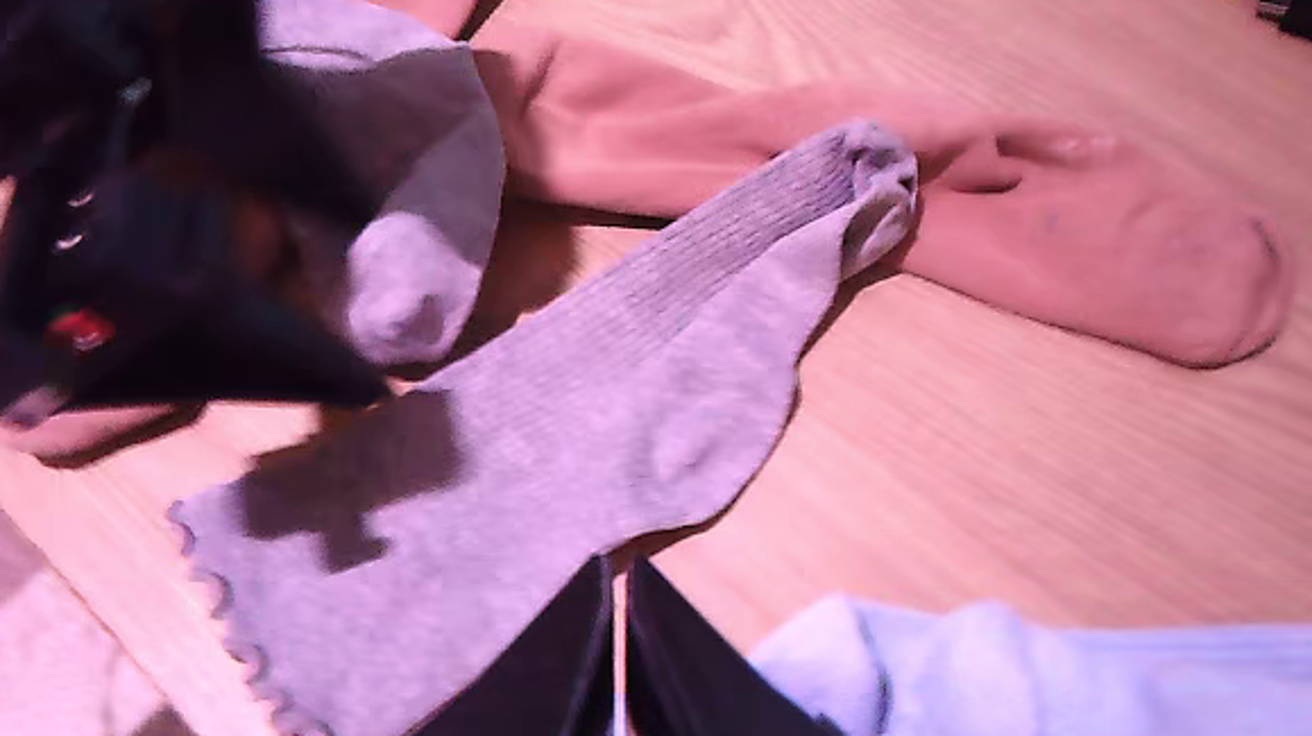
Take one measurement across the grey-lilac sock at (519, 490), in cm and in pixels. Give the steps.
Actual size ≈ 18.5 cm
Edges: (236, 655), (824, 314)
Apparent size = √((824 - 236)² + (655 - 314)²) = 680 px
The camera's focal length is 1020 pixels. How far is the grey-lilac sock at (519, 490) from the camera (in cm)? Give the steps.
Depth = focal length · actual size / apparent size = 1020 · 18.5 / 680 = 27.8 cm
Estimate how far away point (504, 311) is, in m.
0.32
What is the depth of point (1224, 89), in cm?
35.2
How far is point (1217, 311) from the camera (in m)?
0.31
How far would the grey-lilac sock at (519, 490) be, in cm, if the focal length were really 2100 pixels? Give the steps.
Depth = focal length · actual size / apparent size = 2100 · 18.5 / 680 = 57.1 cm
